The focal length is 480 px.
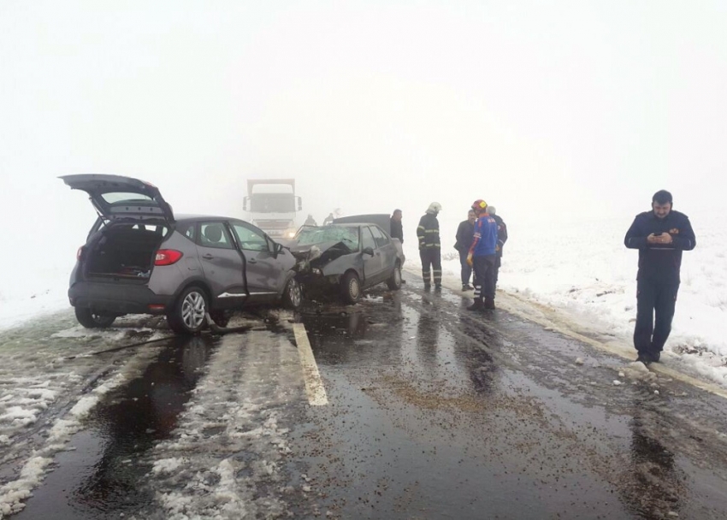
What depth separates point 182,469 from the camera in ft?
9.42

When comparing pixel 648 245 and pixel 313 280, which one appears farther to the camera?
pixel 313 280

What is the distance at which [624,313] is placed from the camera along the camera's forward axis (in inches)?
329

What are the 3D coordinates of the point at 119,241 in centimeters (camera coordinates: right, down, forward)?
(-334, -25, 653)

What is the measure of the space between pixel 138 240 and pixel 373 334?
3479 millimetres

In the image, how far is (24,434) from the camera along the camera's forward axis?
11.0ft

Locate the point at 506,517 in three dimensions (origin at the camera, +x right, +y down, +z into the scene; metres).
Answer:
(0.73, 1.32, 2.45)

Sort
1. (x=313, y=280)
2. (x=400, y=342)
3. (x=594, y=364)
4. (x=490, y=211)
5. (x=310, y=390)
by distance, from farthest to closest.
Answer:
(x=490, y=211)
(x=313, y=280)
(x=400, y=342)
(x=594, y=364)
(x=310, y=390)

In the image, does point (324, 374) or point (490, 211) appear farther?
point (490, 211)

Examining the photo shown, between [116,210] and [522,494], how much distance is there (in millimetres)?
5952

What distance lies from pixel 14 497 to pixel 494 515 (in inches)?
101

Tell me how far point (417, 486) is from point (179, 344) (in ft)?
13.5

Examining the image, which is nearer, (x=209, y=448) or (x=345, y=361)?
(x=209, y=448)

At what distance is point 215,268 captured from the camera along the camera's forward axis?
6691 millimetres

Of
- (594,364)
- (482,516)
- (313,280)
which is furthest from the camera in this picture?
(313,280)

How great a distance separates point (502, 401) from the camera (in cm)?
412

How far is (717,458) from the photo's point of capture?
3.15 m

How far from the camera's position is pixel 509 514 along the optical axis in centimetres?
248

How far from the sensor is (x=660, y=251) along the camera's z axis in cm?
554

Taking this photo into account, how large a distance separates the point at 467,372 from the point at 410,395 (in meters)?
0.94

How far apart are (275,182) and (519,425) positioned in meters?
23.2

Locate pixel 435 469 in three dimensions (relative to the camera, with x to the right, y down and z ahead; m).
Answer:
(0.44, 1.29, 2.94)

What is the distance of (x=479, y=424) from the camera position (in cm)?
364
